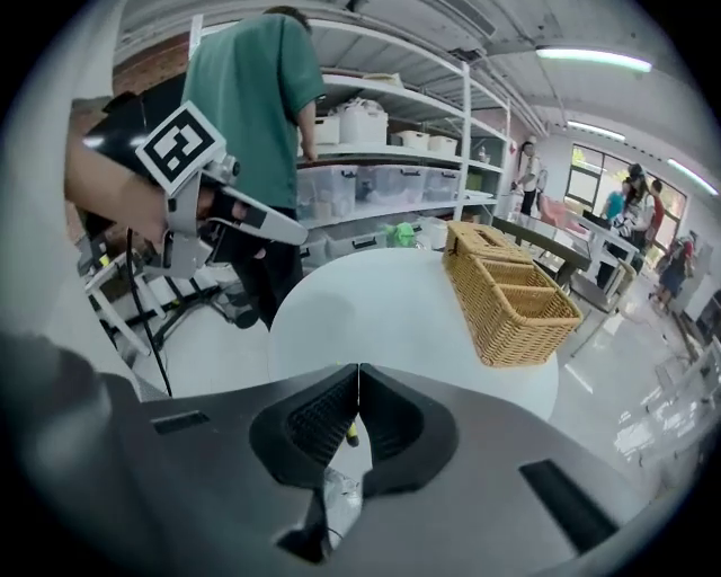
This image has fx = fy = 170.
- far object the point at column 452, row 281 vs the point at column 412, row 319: the point at column 452, row 281
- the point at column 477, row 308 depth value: 8.8 inches
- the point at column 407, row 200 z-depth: 48.6 inches
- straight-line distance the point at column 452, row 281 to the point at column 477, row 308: 4.7 inches
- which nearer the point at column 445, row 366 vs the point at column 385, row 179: the point at column 445, row 366
